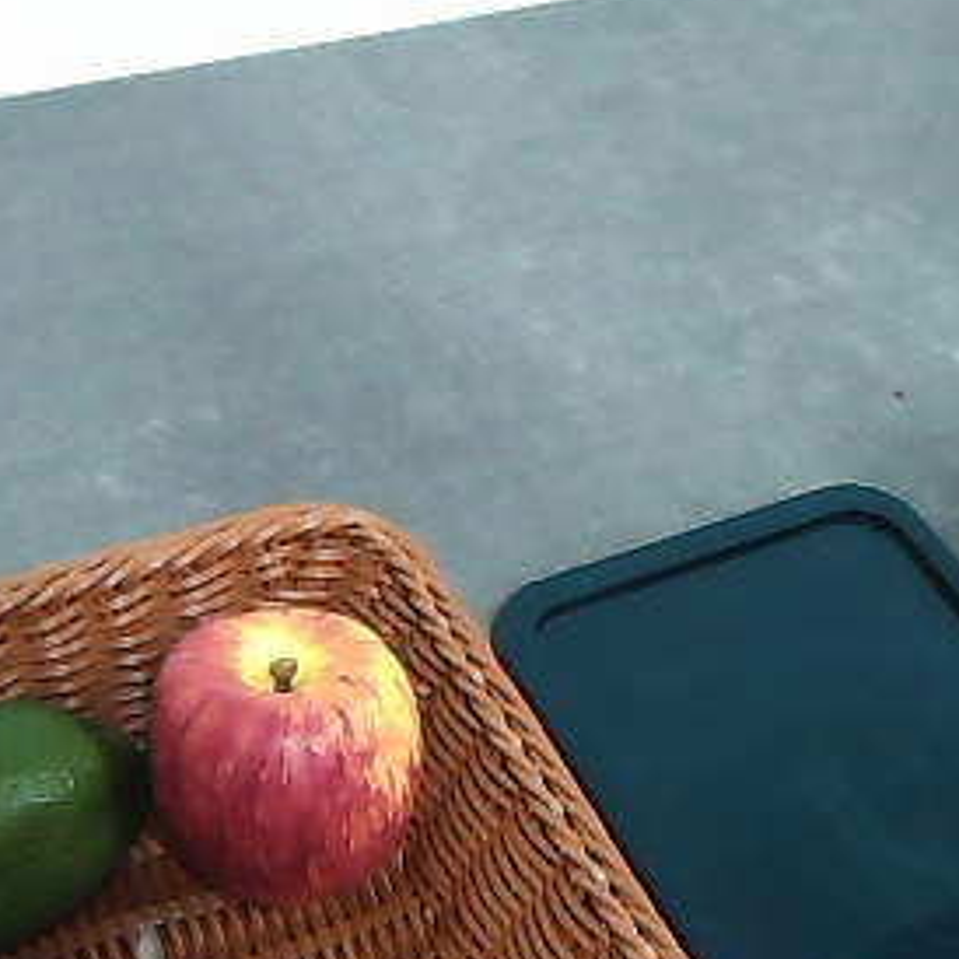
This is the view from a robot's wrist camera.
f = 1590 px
Q: If you guide a person sharing the camera's view toward the apple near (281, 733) by clock directions, with 12 straight ahead, is it closer to 3 o'clock or 9 o'clock?
A: 9 o'clock
Q: Would rotating the camera to the right push the apple further from the centre of view?
A: yes
